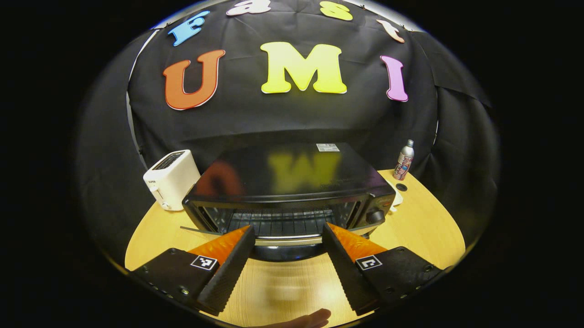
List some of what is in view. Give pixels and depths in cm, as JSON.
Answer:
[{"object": "black metal electric oven", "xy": [287, 191], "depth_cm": 17.6}]

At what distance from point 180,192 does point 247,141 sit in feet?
1.002

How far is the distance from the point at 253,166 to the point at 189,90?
0.502 meters

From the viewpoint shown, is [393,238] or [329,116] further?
[329,116]

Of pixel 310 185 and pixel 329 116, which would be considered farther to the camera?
pixel 329 116

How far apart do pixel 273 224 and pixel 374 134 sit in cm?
56.1

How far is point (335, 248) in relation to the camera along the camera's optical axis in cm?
9.9

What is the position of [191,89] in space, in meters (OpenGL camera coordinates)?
(-0.383, 0.344, -0.391)

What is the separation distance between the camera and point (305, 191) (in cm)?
17.6

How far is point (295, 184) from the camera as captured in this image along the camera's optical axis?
18.9cm

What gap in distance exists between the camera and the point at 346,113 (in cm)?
48.8

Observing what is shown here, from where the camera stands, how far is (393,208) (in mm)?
317

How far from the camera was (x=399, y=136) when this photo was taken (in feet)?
1.812

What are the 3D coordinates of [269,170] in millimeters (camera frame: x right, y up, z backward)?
(-31, -5, -223)

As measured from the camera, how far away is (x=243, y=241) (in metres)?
0.109

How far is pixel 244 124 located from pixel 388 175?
58.7cm

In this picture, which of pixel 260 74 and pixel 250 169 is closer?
pixel 250 169

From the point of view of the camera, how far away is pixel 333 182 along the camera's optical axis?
188 mm
